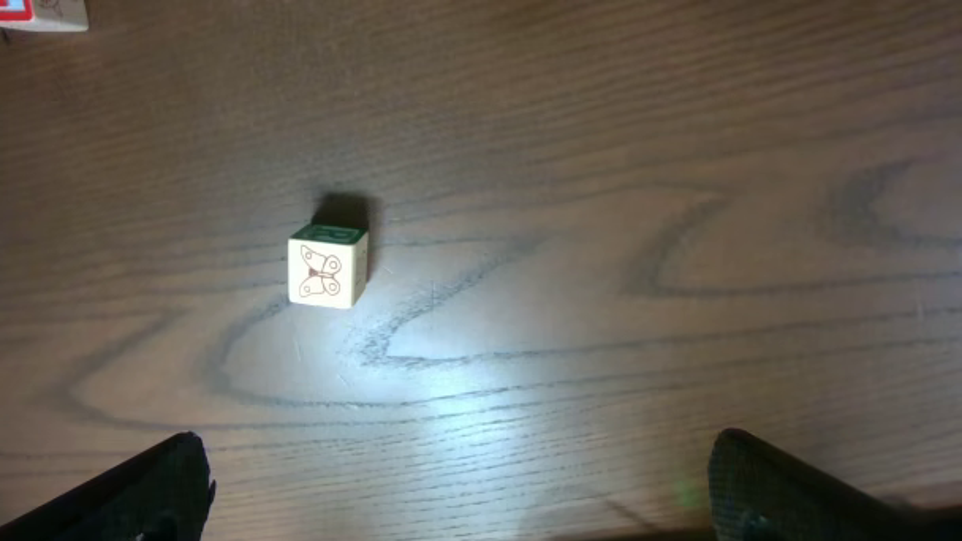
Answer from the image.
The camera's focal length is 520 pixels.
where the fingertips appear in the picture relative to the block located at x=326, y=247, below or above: below
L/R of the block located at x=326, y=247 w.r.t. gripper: left
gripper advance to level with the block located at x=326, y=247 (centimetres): 14
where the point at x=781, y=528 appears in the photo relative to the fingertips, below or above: below
